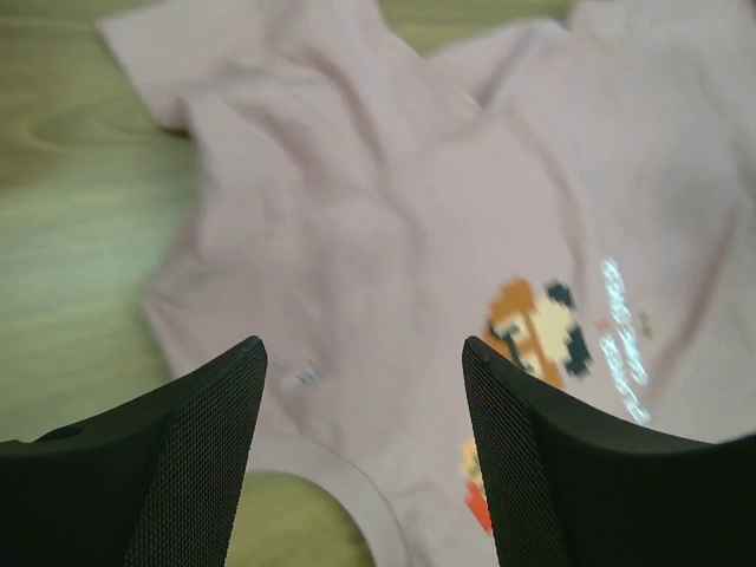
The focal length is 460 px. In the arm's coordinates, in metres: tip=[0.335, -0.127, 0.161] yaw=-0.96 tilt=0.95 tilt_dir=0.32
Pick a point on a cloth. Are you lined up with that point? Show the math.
Cloth: at (539, 197)
Where the gripper would land, going straight down: (285, 324)
Gap right in the picture ≈ 0.191 m
Gap up in the picture ≈ 0.091 m
Picture right, in the arm's axes = (cos(yaw), sin(yaw)) = (cos(-0.96), sin(-0.96)) = (0.574, -0.819)
Picture up, in the arm's axes = (-sin(yaw), cos(yaw)) = (0.819, 0.574)
Move = gap right × picture right + gap up × picture up = 0.191 × (0.574, -0.819) + 0.091 × (0.819, 0.574) = (0.184, -0.104) m
Target = tip + move = (0.335, -0.127) + (0.184, -0.104) = (0.519, -0.231) m
Length of the move = √(0.184² + (-0.104)²) = 0.211 m
Lined up (within 0.02 m)? 0.211 ≥ 0.02, so no
